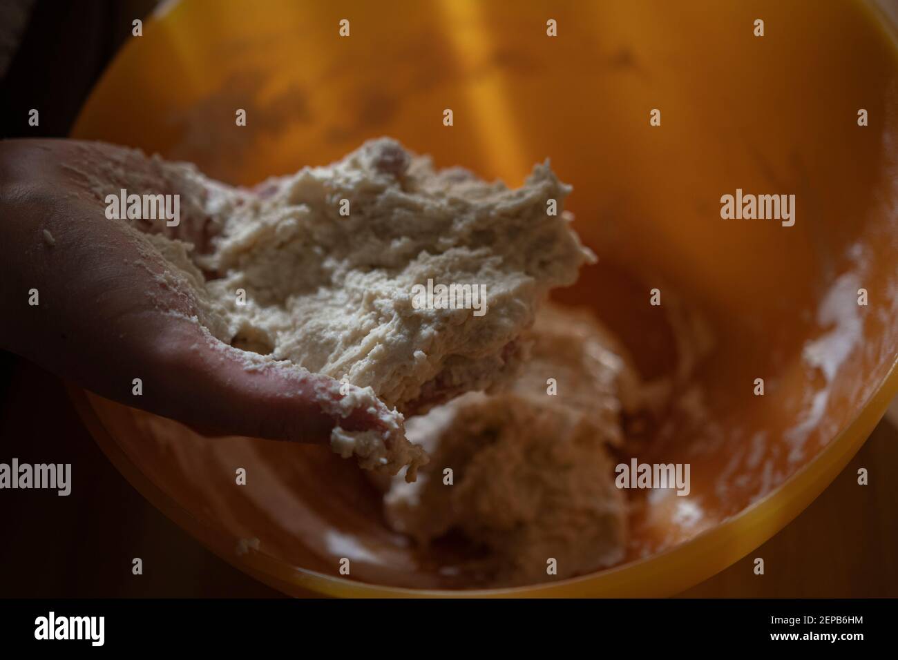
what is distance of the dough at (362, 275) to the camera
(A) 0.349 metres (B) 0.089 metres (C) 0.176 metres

(A) 0.349 metres

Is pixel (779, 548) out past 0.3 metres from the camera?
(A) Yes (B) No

(A) Yes

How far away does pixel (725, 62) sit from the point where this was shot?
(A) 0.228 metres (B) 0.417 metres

(B) 0.417 metres

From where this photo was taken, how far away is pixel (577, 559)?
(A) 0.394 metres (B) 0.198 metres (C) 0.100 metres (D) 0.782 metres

(A) 0.394 metres

